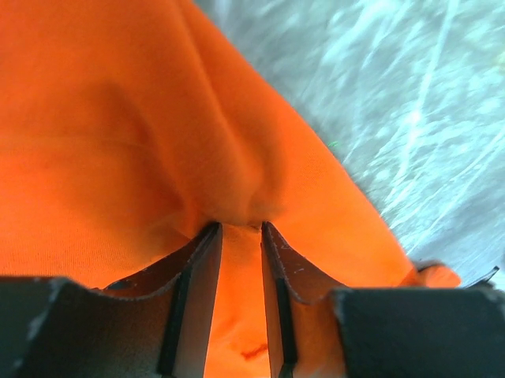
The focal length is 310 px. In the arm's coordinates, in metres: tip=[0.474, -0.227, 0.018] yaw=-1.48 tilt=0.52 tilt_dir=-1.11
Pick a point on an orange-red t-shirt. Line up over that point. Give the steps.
Orange-red t-shirt: at (119, 142)
Spot straight below the gripper: (239, 227)
Error right in the picture ≈ -0.040 m
Error up in the picture ≈ 0.056 m
Picture right, in the arm's axes = (cos(yaw), sin(yaw)) = (cos(-1.48), sin(-1.48)) = (0.091, -0.996)
Picture up, in the arm's axes = (-sin(yaw), cos(yaw)) = (0.996, 0.091)
Move = error right * picture right + error up * picture up = -0.040 * (0.091, -0.996) + 0.056 * (0.996, 0.091) = (0.052, 0.045) m
New position = tip + move = (0.474, -0.227) + (0.052, 0.045) = (0.526, -0.182) m
Length of the move = sqrt(0.052^2 + 0.045^2) = 0.069 m
Already lined up (within 0.02 m)? 0.069 >= 0.02, so no
